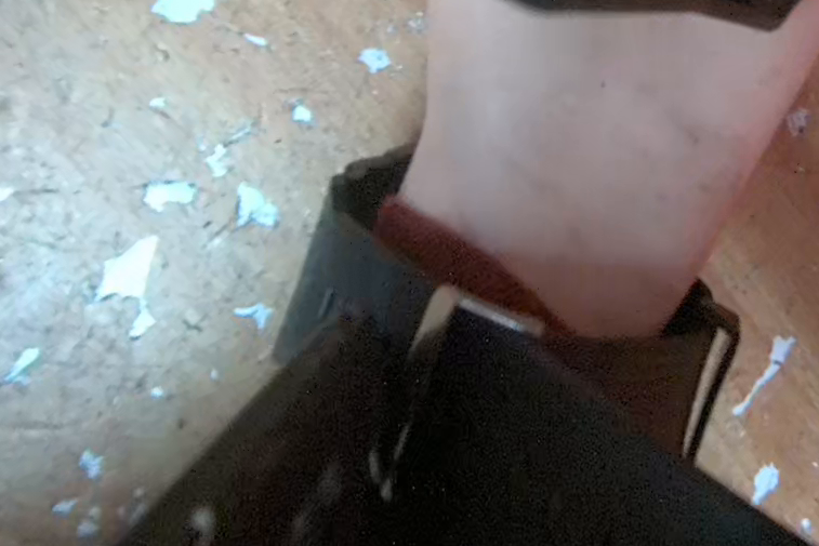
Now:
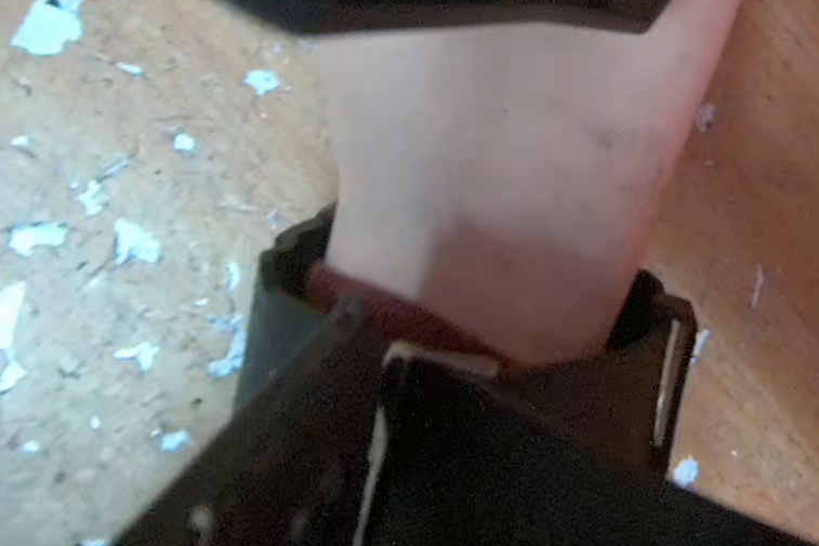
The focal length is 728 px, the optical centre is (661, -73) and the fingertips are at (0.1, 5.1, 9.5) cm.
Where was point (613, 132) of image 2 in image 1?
[701, 128]
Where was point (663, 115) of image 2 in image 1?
[751, 117]
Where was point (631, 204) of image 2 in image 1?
[707, 204]
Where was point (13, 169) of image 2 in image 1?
[150, 128]
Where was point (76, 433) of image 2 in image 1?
[197, 382]
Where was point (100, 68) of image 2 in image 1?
[229, 38]
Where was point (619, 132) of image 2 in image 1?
[706, 129]
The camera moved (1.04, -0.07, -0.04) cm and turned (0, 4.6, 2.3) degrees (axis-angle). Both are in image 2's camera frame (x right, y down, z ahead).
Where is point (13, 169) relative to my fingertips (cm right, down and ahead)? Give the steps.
Match in image 1: (150, 128)
Lens distortion: small
Corrected for the turn = (150, 128) rotated by (0, -4.6, -2.3) degrees = (67, 163)
Parallax in x = 67 − 13 = 54 px
Pixels from centre = 67 − 661 = -594 px
Depth = (focal length × move right − pixels from centre × move ahead) ÷ parallax = (728 × 1.04 − (-594) × (-0.04)) ÷ 54 = (757.12 − 23.76) ÷ 54 = 733.36 ÷ 54 = 13.6 cm
Right of the camera ≈ -12.1 cm
Down from the camera ≈ 4.2 cm
From the fingertips = (right, down, depth) − fingertips = (-12.1, 4.2, 13.6) − (0.1, 5.1, 9.5) = (-12.2, -0.9, 4.1) cm
Between the fingers? no
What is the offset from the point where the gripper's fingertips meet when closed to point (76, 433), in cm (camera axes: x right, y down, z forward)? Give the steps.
Match in image 1: (197, 382)
Lens distortion: small
Corrected for the turn = (197, 382) rotated by (0, -4.6, -2.3) degrees = (130, 428)
Parallax in x = 130 − 76 = 54 px
Pixels from centre = 130 − 661 = -531 px
Depth = (focal length × move right − pixels from centre × move ahead) ÷ parallax = (728 × 1.04 − (-531) × (-0.04)) ÷ 54 = (757.12 − 21.24) ÷ 54 = 735.88 ÷ 54 = 13.6 cm
Right of the camera ≈ -11.0 cm
Down from the camera ≈ 8.9 cm
From the fingertips = (right, down, depth) − fingertips = (-11.0, 8.9, 13.6) − (0.1, 5.1, 9.5) = (-11.1, 3.8, 4.1) cm
Between the fingers? no
